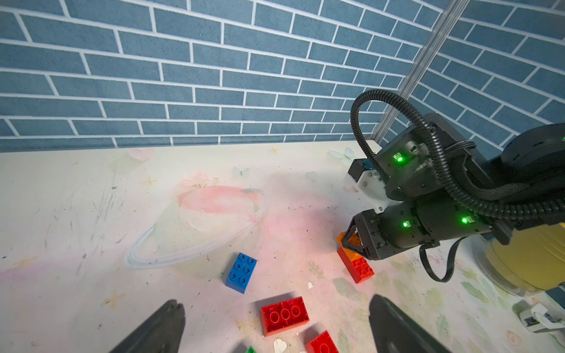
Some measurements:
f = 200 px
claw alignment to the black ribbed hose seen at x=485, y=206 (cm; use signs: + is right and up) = 17.5, 0.1
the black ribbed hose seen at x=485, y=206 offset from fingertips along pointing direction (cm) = 7.9
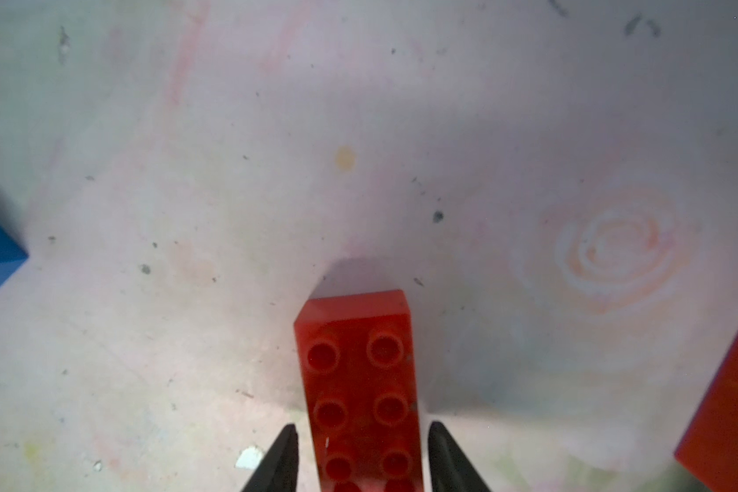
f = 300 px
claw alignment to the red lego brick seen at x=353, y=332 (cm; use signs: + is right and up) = -0.1, 3.8
